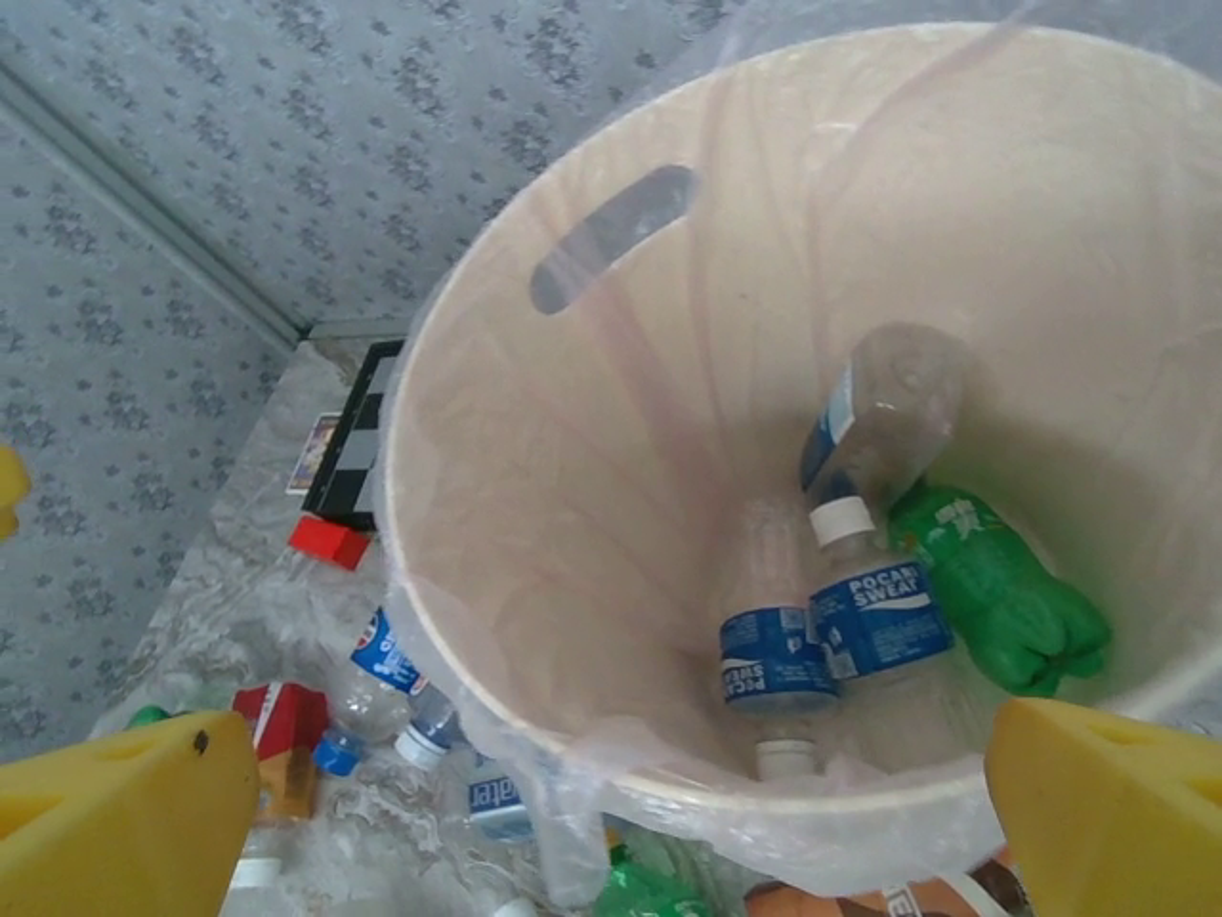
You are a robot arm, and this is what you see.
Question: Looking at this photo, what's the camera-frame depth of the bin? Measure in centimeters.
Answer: 27.6

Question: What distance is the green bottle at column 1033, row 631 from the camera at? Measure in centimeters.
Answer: 35.4

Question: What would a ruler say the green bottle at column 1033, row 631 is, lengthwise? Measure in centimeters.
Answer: 12.3

